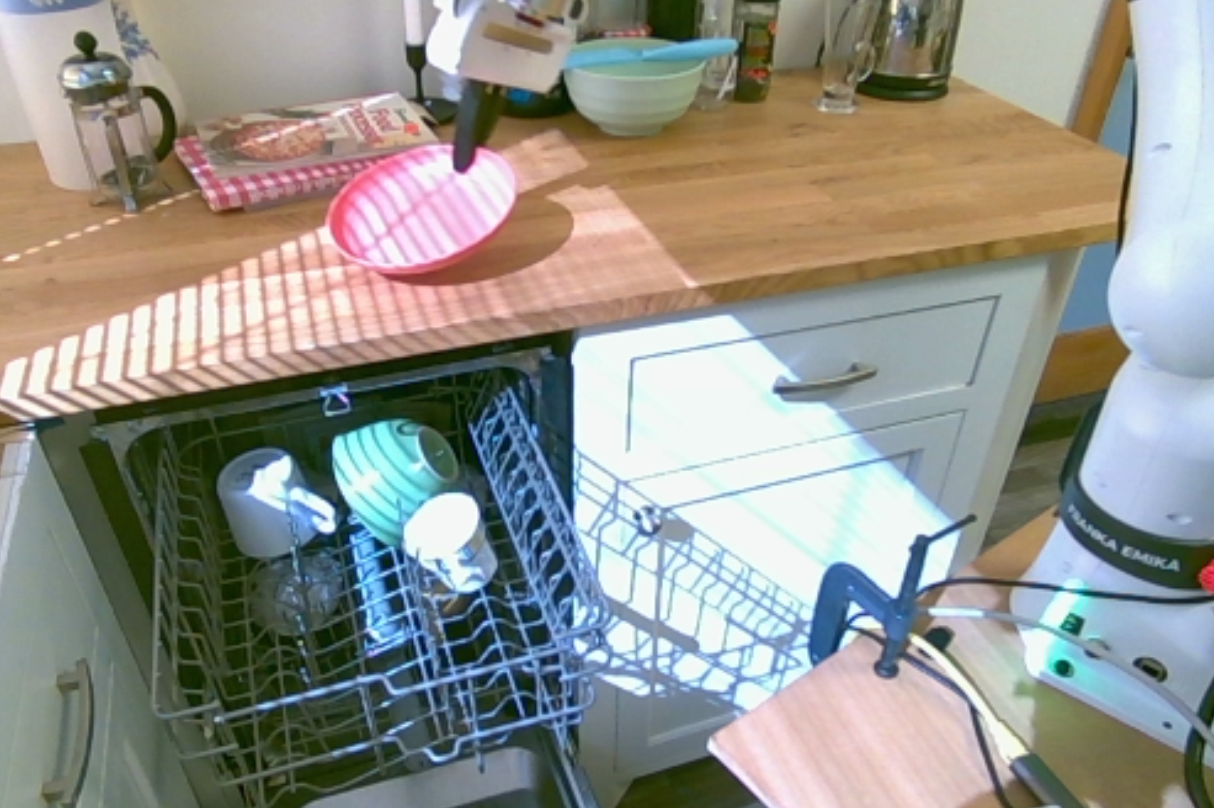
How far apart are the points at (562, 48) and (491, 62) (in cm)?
12.6
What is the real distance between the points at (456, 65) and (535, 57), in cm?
13.5
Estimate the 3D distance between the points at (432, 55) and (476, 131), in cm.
10.6
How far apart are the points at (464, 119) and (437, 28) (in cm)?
11.4
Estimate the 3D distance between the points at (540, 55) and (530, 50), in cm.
2.3
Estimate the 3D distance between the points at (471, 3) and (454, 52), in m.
0.04
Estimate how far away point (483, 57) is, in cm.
93.0
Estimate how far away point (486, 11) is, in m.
0.90
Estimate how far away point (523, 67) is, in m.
1.00
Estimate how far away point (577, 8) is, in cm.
99.7
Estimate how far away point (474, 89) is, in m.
0.98
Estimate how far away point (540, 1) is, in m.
0.93
